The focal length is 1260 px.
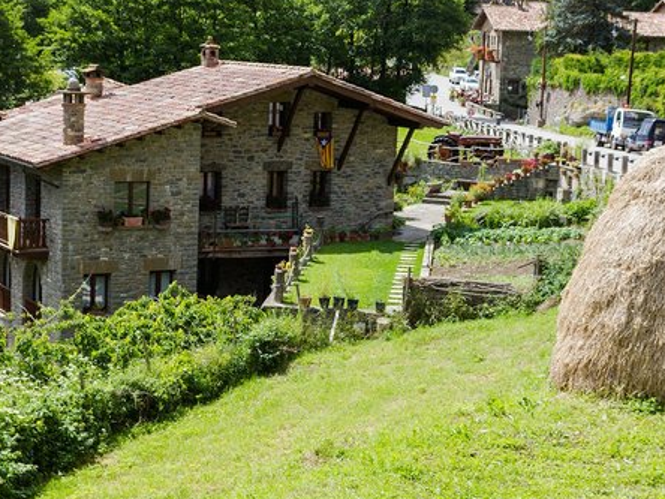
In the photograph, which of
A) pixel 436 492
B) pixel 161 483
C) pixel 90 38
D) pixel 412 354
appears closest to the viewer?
pixel 436 492

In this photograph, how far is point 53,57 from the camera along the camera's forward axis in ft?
198

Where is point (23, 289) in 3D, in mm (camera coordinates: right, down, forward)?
(-8417, 1100, 34231)

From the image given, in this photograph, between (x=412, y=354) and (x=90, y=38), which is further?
(x=90, y=38)

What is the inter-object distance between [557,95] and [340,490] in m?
58.8

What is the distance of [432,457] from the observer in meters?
15.8

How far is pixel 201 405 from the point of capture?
23.0m

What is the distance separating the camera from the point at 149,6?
2231 inches

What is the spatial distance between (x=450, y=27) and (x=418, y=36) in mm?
2132

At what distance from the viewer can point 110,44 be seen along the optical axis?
185 feet

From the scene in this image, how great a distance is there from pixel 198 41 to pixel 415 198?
52.0ft

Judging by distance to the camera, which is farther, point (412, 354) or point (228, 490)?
point (412, 354)

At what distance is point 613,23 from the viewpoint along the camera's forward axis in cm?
7337

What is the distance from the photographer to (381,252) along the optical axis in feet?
115

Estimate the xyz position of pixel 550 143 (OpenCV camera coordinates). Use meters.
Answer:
(8.70, -4.24, 49.99)

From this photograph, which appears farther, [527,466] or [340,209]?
[340,209]

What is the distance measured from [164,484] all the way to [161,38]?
39806 millimetres

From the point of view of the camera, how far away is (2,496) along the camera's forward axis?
725 inches

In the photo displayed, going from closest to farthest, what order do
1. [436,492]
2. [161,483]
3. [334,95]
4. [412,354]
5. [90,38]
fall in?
[436,492] → [161,483] → [412,354] → [334,95] → [90,38]

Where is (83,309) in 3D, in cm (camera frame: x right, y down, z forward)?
(-639, 153, 3222)

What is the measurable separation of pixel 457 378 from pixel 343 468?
5.87 metres

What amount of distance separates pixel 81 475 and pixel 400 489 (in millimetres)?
6718

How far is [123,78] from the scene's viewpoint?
56208 mm
